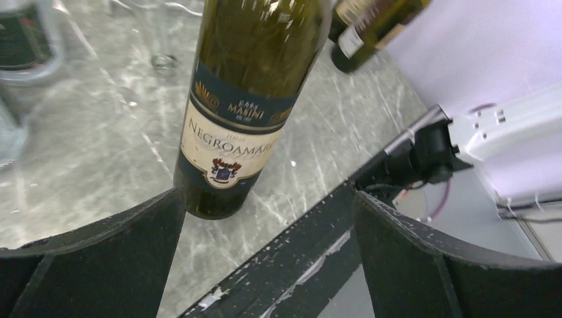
> If both were identical tools, which would look larger to this wrist camera, the dark label at (26, 52) or the bottle at (262, 36)?
(A) the bottle (B) the dark label
(A) the bottle
> Using column numbers that increase to the right, is the column of the bottle at (262, 36) the smaller number compared with the dark label at (26, 52)?
(A) no (B) yes
(A) no
> If things can only be pushed leftward in the camera's view, which of the bottle at (262, 36) or the dark label at (26, 52) should be pushed to widen the gap between them?
(A) the bottle (B) the dark label
(B) the dark label
> In a depth image where larger numbers mean farther from the camera, which would have the larger value, the dark label at (26, 52) or the bottle at (262, 36)?
(A) the bottle (B) the dark label
(B) the dark label
